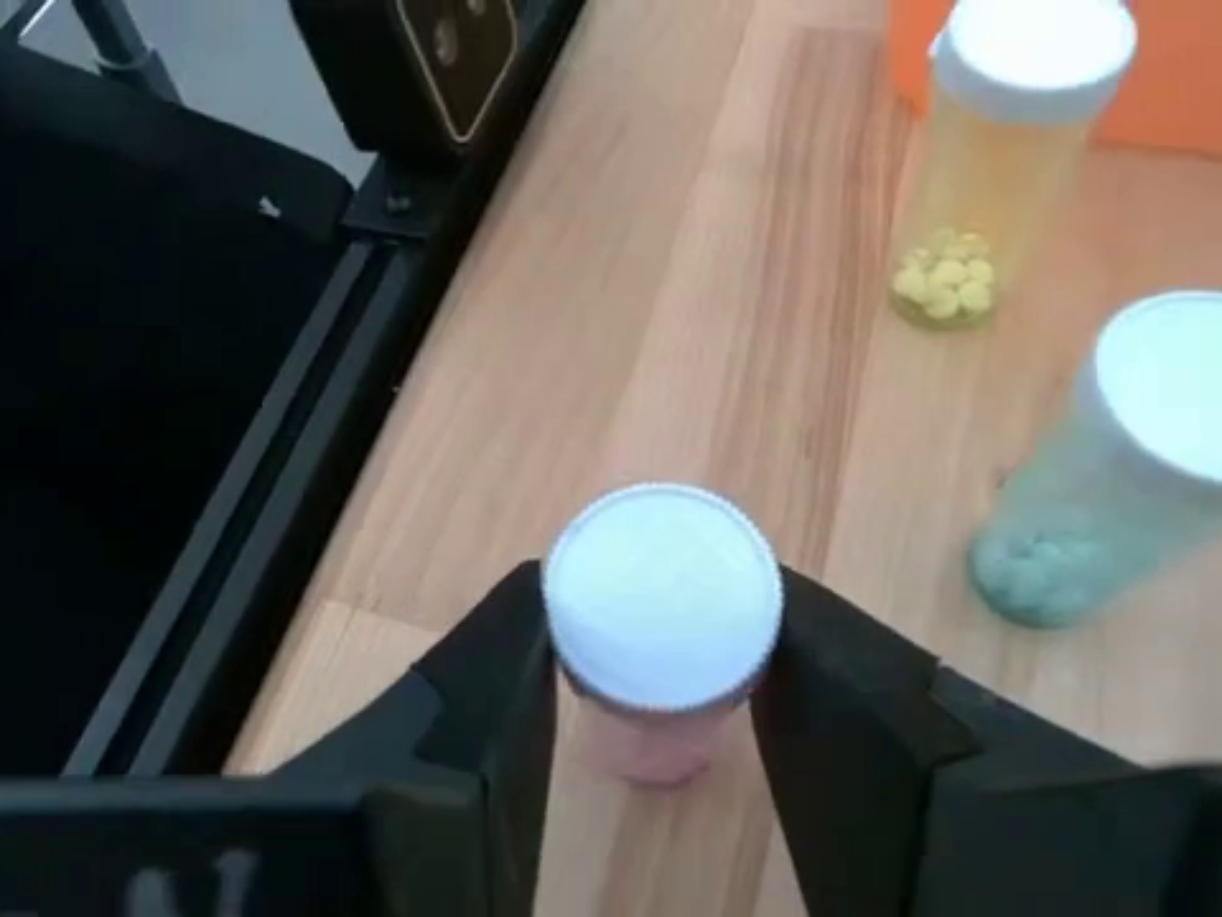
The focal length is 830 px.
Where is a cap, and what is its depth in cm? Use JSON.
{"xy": [658, 569], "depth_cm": 8.9}
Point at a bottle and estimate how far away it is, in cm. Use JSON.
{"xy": [1032, 54], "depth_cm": 11.9}
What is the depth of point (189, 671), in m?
0.15
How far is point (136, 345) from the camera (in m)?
0.43
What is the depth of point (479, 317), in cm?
19.0
